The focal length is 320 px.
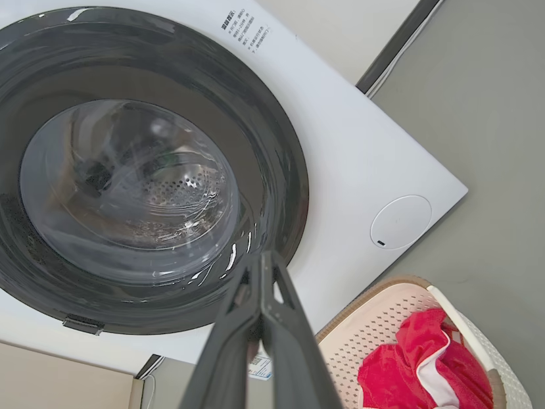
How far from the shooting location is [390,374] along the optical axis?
50.8 cm

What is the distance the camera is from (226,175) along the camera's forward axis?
514 mm

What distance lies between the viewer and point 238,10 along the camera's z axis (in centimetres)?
40.1

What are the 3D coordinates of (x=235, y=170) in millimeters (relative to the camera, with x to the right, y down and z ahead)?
(-56, -50, 489)

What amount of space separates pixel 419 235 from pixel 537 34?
1.537ft

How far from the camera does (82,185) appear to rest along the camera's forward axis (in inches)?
19.48

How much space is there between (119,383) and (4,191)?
5.433 feet

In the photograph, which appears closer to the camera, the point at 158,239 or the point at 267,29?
the point at 267,29

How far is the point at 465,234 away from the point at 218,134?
1.565 feet

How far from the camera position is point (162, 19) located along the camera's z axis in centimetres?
37.2

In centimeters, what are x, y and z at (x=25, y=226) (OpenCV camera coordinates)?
(-37.8, 3.3, 47.3)

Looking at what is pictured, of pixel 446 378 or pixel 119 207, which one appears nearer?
pixel 446 378

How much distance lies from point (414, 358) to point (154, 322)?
44.8cm

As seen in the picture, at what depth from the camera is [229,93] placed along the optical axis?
42.7cm

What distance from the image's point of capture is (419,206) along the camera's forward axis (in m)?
0.631

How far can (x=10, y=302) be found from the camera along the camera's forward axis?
0.548 meters

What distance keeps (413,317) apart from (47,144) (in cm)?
56.9

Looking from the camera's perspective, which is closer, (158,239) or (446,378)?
(446,378)

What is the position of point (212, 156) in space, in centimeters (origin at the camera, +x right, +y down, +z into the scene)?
(-9.3, -7.3, 50.3)

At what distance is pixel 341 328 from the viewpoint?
518mm

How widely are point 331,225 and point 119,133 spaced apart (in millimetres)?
381
